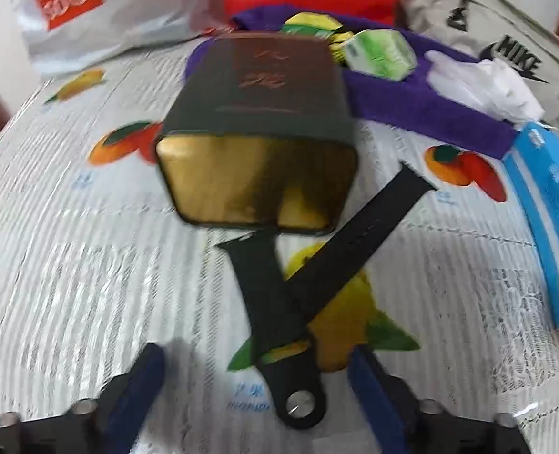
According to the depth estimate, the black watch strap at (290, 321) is 123 millimetres from the camera.
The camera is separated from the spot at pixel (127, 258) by 137 millimetres.
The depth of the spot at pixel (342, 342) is 119 millimetres.
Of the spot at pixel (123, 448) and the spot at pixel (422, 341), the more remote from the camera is the spot at pixel (422, 341).
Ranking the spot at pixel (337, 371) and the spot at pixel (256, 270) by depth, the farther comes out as the spot at pixel (256, 270).
